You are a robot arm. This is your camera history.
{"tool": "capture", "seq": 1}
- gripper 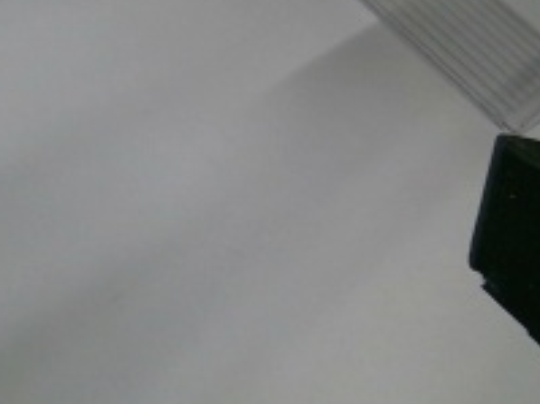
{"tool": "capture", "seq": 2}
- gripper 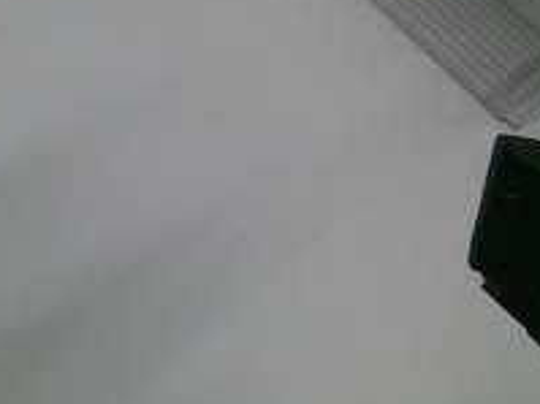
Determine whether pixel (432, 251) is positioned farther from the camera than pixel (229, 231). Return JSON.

{"value": true}

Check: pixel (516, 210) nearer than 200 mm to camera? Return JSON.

{"value": true}

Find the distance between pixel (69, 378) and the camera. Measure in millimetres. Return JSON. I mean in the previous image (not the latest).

{"value_mm": 207}

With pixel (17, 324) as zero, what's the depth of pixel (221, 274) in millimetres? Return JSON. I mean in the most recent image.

{"value_mm": 42}

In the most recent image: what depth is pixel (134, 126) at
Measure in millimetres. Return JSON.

{"value_mm": 264}

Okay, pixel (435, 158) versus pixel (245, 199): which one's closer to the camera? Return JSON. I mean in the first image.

{"value": "pixel (245, 199)"}

